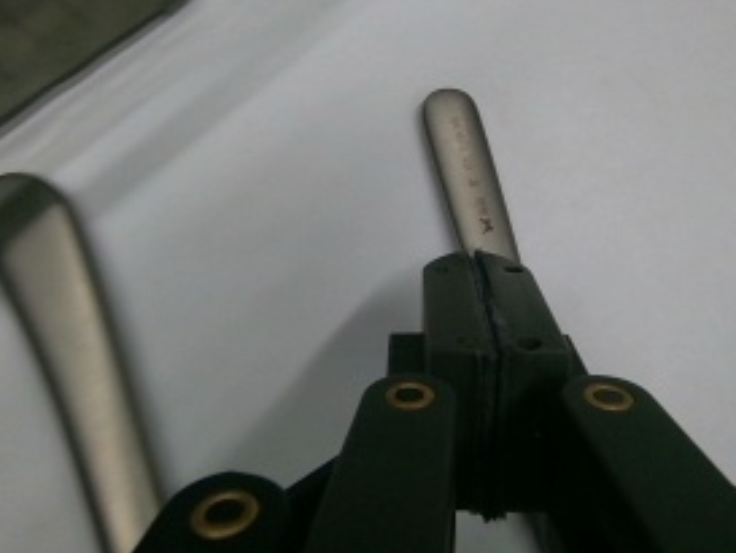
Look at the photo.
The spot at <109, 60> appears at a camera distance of 14.2 centimeters.
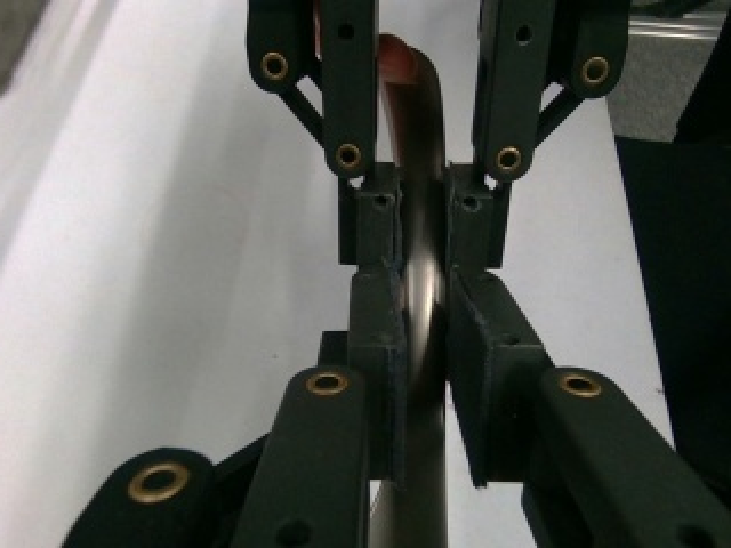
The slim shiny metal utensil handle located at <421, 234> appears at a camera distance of 10.3 centimeters.
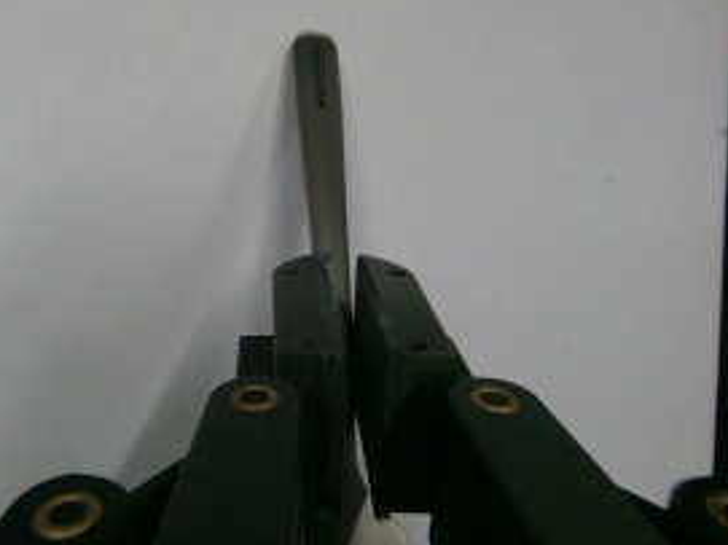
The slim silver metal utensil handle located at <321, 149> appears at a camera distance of 15.5 centimeters.
